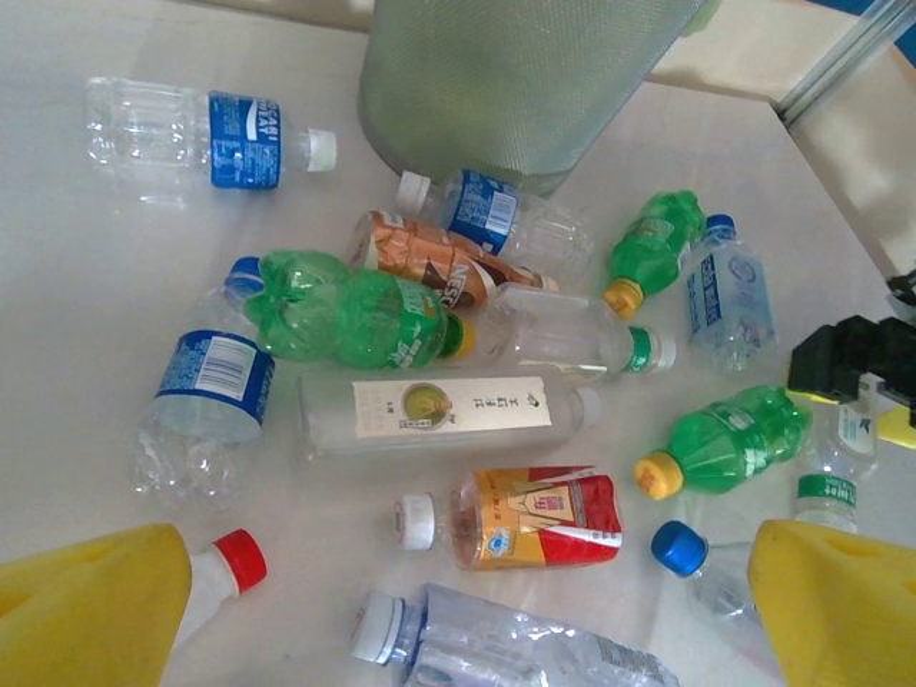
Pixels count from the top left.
**Question:** Picture a shutter sliding up over the image from the bottom. Which gets covered first: the large green bottle at column 319, row 308 or the blue cap at column 679, row 547?
A) the large green bottle
B) the blue cap
**Answer:** B) the blue cap

**Question:** To hide the large green bottle at column 319, row 308, which half of the photo should you cover, the right or left?
A) left
B) right
**Answer:** A) left

**Question:** Would the small bottle at column 733, row 329 need a longer hook than the large green bottle at column 319, row 308 to pull it in to the camera?
A) yes
B) no
**Answer:** A) yes

**Question:** If the blue cap at column 679, row 547 were mistakenly moved to exactly where the large green bottle at column 319, row 308 is, would it shift to the right or left?
A) right
B) left
**Answer:** B) left

**Question:** Suppose the image is a map with north at the top. Is the blue cap at column 679, row 547 north of the large green bottle at column 319, row 308?
A) yes
B) no
**Answer:** B) no

**Question:** Would the small bottle at column 733, row 329 lead if the large green bottle at column 319, row 308 and the small bottle at column 733, row 329 got reeled in toward the camera together?
A) no
B) yes
**Answer:** A) no

